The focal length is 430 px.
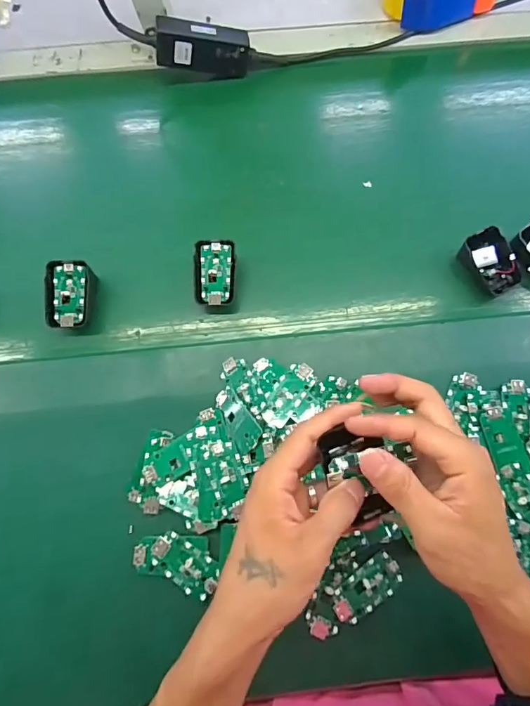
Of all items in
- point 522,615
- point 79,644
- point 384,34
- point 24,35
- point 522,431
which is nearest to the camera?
point 522,615

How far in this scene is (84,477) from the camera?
1.520 ft

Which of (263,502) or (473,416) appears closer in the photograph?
(263,502)

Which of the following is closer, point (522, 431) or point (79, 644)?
point (522, 431)

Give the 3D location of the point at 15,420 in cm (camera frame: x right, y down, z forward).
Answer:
(-24.2, 5.9, 46.4)

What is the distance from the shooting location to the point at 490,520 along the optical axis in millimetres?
255

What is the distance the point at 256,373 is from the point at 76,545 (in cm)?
23.4

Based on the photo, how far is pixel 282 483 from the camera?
28.4 centimetres

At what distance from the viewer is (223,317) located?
1.544 feet

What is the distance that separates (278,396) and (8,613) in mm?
297

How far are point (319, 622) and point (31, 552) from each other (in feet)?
0.88

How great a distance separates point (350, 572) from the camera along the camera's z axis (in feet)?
1.32

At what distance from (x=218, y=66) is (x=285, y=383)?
0.43m

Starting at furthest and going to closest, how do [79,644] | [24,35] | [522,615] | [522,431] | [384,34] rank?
[24,35]
[384,34]
[79,644]
[522,431]
[522,615]

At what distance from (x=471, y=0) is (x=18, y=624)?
2.847 feet

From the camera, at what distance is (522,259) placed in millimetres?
421

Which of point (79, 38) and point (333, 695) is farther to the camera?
point (79, 38)

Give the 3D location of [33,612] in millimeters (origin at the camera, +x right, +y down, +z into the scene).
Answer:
(-199, 221, 436)

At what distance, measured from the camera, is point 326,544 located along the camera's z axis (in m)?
0.27

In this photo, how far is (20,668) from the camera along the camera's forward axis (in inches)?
16.67

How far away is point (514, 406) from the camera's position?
405 mm

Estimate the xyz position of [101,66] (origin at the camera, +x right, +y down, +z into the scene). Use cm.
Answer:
(-22.7, -40.6, 57.1)

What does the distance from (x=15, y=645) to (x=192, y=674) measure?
0.24m
